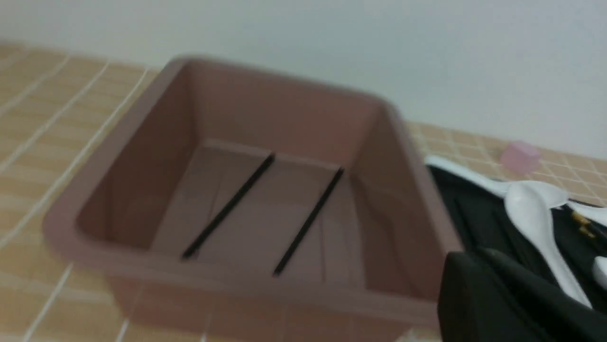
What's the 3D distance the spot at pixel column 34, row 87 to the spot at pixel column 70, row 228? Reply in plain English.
The vector from the spot at pixel column 34, row 87 to the spot at pixel column 70, row 228 has a length of 34.5 centimeters.

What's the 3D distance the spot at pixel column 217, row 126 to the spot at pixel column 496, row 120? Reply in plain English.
The 3D distance between the spot at pixel column 217, row 126 and the spot at pixel column 496, row 120 comes to 44.9 centimeters.

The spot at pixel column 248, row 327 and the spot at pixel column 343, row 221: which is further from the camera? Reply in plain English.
Of the spot at pixel column 248, row 327 and the spot at pixel column 343, row 221, the camera is farther from the spot at pixel column 343, row 221.

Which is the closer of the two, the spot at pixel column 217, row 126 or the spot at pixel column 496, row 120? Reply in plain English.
Of the spot at pixel column 496, row 120 and the spot at pixel column 217, row 126, the one nearer the lens is the spot at pixel column 217, row 126.

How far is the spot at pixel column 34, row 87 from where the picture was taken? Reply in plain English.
The range from the camera to the spot at pixel column 34, row 87 is 47.1 centimeters.

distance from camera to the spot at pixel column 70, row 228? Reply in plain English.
The spot at pixel column 70, row 228 sits 20.6 centimeters from the camera.

